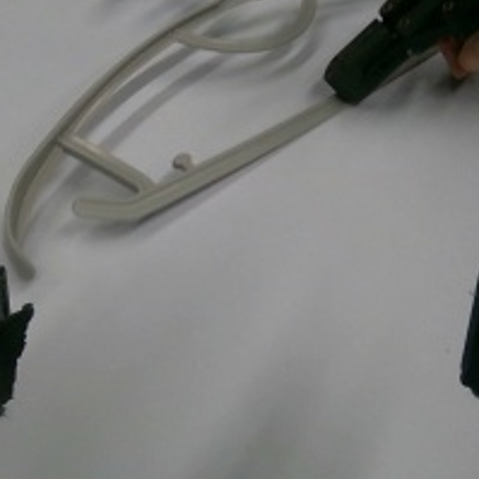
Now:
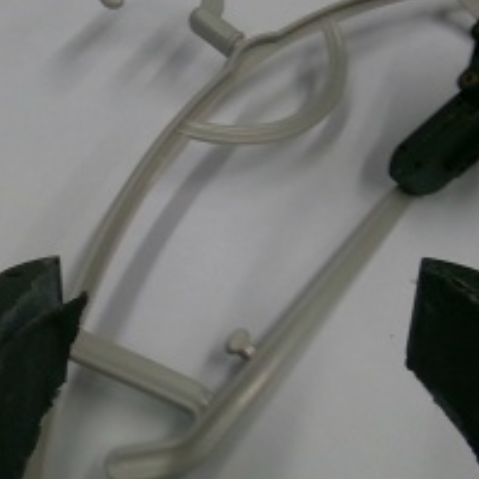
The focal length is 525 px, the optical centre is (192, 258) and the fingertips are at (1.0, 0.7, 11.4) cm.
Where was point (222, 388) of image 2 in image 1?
[164, 181]
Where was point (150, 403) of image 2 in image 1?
[111, 181]
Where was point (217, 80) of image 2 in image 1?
[206, 8]
